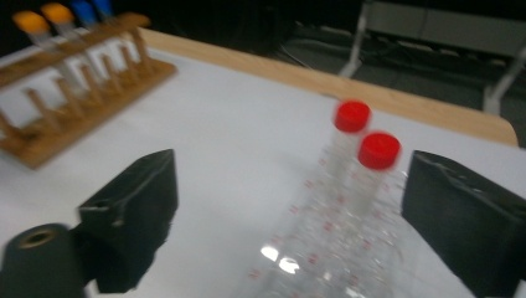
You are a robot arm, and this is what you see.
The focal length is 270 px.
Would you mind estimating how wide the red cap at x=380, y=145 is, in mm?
17 millimeters
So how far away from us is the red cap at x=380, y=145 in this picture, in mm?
139 millimeters
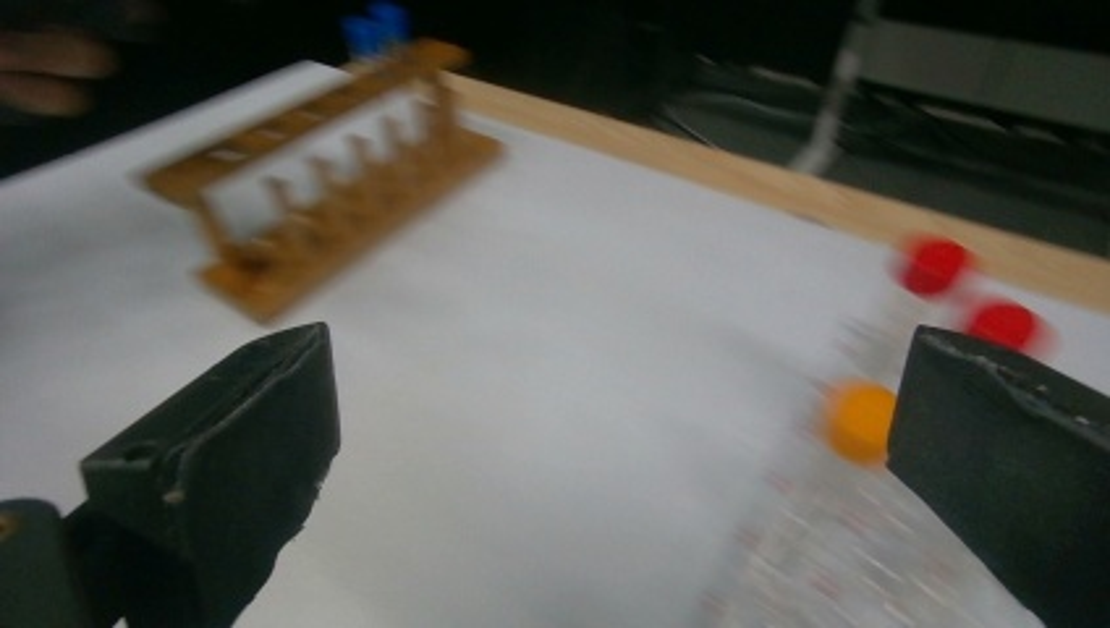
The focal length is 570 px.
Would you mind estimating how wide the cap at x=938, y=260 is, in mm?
17 millimeters
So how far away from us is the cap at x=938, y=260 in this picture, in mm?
181 millimeters
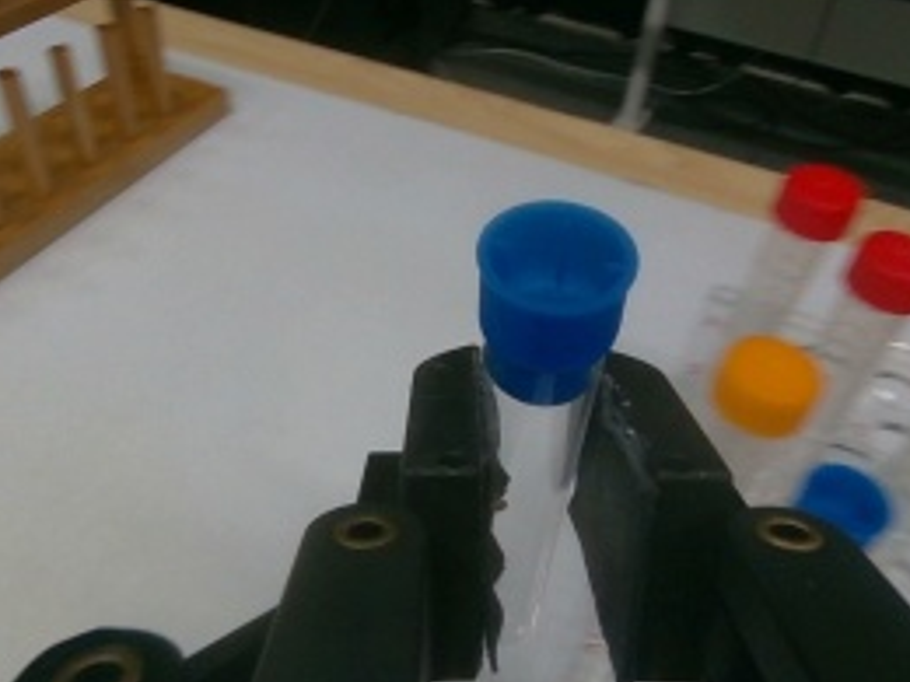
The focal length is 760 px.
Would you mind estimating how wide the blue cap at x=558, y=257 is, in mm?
13 millimeters
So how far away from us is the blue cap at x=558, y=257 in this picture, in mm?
70 millimeters
